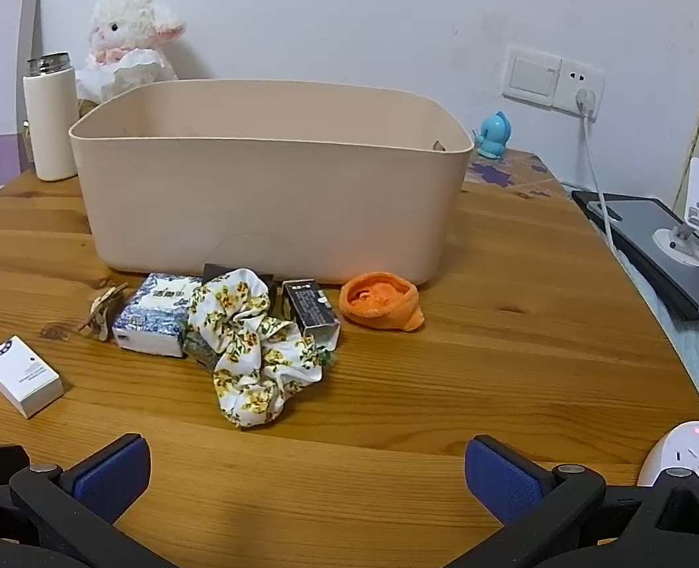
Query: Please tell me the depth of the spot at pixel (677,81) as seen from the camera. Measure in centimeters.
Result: 67.0 cm or so.
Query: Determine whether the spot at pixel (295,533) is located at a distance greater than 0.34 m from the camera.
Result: no
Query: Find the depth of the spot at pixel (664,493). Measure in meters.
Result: The depth is 0.073 m.
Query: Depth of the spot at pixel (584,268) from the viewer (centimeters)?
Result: Roughly 45.4 cm from the viewpoint.
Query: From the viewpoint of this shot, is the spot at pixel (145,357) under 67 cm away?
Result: yes
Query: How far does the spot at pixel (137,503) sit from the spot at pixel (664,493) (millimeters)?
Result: That's roughly 221 mm.
